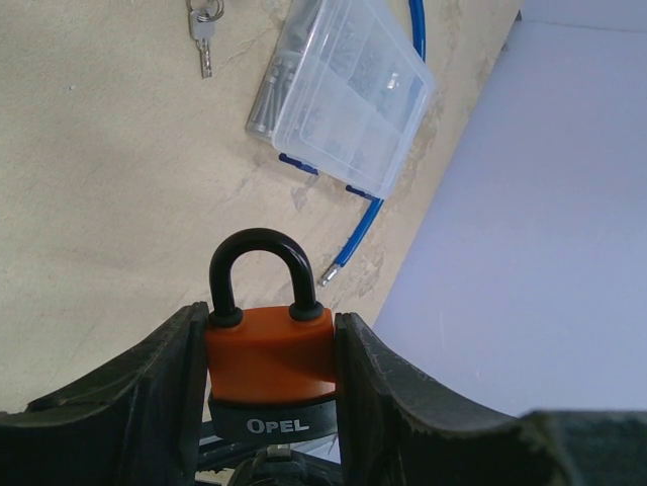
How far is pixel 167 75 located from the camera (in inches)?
10.12

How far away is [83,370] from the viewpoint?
28.7 cm

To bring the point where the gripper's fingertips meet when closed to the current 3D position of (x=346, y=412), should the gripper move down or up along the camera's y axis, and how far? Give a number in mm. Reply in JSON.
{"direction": "down", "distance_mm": 20}

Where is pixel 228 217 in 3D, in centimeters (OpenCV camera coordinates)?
(-7.7, -2.1, 34.8)

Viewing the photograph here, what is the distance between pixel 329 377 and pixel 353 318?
23mm

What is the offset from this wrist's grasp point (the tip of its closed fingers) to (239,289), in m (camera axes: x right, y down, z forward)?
(-0.061, 0.017, 0.249)

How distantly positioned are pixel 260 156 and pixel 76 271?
16.3 cm

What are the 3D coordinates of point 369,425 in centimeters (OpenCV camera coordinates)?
(0.9, 3.5, 8.3)

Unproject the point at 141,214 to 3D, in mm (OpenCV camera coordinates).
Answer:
(-120, -19, 278)

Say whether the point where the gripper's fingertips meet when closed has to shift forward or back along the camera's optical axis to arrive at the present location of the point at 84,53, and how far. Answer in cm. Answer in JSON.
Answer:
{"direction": "forward", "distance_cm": 6.7}

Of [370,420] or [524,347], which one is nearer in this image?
[370,420]

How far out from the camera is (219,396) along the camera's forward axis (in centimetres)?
14.0

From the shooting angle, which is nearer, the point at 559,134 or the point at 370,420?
the point at 370,420

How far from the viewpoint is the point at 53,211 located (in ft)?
0.756

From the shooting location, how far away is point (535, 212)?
703 mm

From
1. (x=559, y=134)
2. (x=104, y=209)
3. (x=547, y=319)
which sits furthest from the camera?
(x=559, y=134)

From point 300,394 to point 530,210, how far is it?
666 mm

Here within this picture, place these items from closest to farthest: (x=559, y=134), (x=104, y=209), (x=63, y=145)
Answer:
(x=63, y=145) → (x=104, y=209) → (x=559, y=134)

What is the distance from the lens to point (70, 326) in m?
0.266

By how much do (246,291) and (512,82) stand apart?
2.033ft

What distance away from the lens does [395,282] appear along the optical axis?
0.772 m

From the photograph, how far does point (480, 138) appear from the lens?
764 mm

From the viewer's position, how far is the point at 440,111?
0.615 metres

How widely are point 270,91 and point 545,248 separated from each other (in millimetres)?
543

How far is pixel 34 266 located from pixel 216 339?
16.5 cm

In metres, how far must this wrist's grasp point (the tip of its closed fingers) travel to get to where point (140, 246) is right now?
0.178

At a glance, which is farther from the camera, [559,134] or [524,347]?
[559,134]
